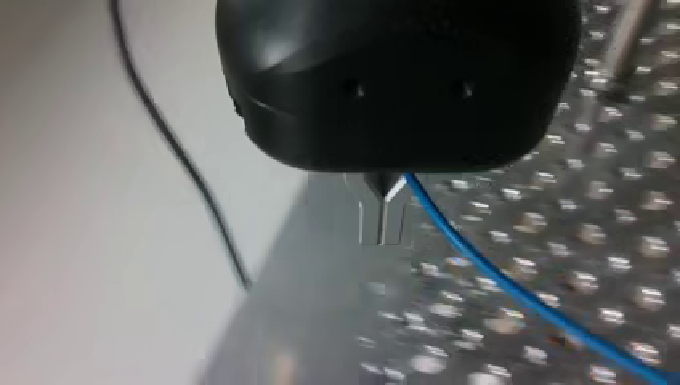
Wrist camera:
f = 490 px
(1) The spot at pixel (x=8, y=111): more than 500 millimetres from the lens or not?
Options: Yes | No
Solution: No
(2) what is distance of the spot at pixel (x=119, y=315) to the camera
Options: 355 millimetres | 191 millimetres | 103 millimetres
Solution: 191 millimetres
(3) What's the depth of the spot at pixel (x=579, y=278) in this frame?
Options: 168 millimetres | 100 millimetres
Solution: 168 millimetres
(4) Which one's further back, the spot at pixel (x=331, y=206) or the spot at pixel (x=2, y=141)?
Options: the spot at pixel (x=2, y=141) | the spot at pixel (x=331, y=206)
Solution: the spot at pixel (x=2, y=141)
(5) What's the z-distance of the spot at pixel (x=599, y=122) from the camera?
Options: 96 millimetres | 203 millimetres
Solution: 203 millimetres
(6) Work out how far the spot at pixel (x=653, y=217) is from the camera's viewpoint.
Options: 92 millimetres | 177 millimetres
Solution: 177 millimetres
(7) Can you measure the spot at pixel (x=579, y=278) to the spot at pixel (x=599, y=122)?
Options: 117 millimetres | 73 millimetres
Solution: 73 millimetres
(8) Please estimate how far the spot at pixel (x=8, y=111) lies from the spot at pixel (x=119, y=315).
Options: 265 millimetres | 163 millimetres
Solution: 163 millimetres
